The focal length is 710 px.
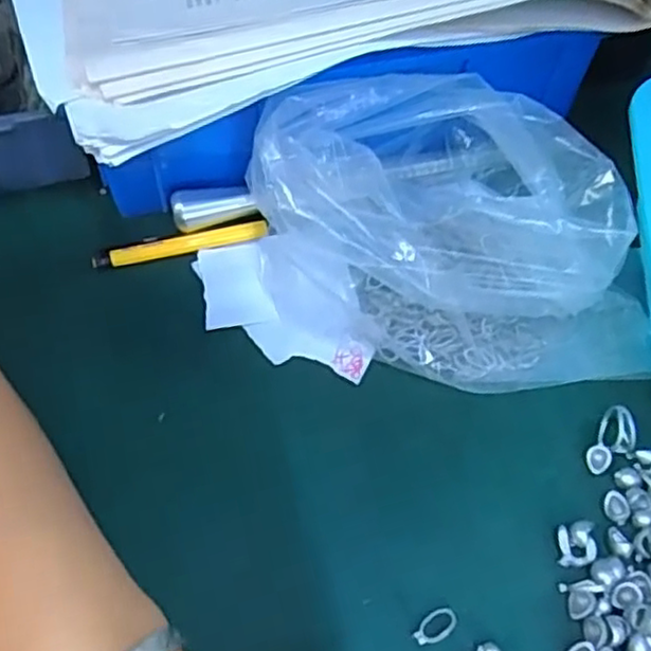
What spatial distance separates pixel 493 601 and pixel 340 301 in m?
0.150

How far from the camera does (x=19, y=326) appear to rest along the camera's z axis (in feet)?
1.111

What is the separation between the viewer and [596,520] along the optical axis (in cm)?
30.3

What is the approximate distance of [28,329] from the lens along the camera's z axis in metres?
0.339

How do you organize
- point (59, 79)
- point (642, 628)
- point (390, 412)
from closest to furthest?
point (642, 628) < point (59, 79) < point (390, 412)

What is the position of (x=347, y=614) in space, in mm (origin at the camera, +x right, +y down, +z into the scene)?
(9, 113, 282)

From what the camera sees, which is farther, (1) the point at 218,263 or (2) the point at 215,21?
(1) the point at 218,263

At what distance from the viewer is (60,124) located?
1.183 ft

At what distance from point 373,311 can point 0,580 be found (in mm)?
202

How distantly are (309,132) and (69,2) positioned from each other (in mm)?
130

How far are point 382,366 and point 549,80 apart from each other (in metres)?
0.183

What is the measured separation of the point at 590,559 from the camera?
29.2cm

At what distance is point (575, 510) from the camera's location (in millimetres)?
307

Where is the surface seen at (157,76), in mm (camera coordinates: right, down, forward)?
(-70, -103, 294)

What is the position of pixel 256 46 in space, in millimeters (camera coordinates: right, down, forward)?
(-29, -117, 296)

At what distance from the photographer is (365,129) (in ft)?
1.136

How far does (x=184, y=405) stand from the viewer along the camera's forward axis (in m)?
0.329

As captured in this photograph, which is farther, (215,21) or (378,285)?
(378,285)

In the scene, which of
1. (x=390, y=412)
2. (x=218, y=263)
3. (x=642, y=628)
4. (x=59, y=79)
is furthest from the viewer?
(x=218, y=263)

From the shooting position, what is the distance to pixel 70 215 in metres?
0.392

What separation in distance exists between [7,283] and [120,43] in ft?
0.431

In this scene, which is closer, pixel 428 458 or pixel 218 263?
pixel 428 458
